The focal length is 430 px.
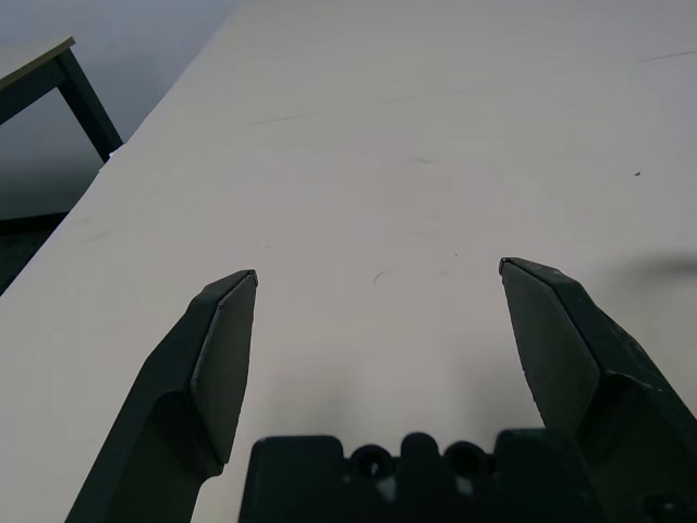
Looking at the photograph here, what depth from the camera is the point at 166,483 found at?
0.246 ft

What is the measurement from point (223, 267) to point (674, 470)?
220 millimetres

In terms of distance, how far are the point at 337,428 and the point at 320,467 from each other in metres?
0.108

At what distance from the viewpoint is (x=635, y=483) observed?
0.071 metres

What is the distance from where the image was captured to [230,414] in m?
0.097

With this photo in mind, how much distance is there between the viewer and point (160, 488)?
0.239 ft

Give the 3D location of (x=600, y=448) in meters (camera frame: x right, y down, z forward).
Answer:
(0.047, 0.034, 0.079)

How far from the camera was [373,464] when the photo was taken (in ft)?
0.212

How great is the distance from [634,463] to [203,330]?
0.083 metres

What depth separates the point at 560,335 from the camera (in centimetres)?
9.0

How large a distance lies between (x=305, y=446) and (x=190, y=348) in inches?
1.36

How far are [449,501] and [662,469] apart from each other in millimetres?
38

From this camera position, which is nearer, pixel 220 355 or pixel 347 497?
pixel 347 497

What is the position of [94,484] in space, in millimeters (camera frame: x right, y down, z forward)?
(-37, 32, 62)

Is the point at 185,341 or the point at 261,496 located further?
the point at 185,341

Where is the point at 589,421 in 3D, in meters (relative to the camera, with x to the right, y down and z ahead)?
(0.045, 0.029, 0.079)

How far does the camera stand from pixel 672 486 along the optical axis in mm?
65

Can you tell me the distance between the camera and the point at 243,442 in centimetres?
16.6

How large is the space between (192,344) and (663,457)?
0.277ft

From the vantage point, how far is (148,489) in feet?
0.227
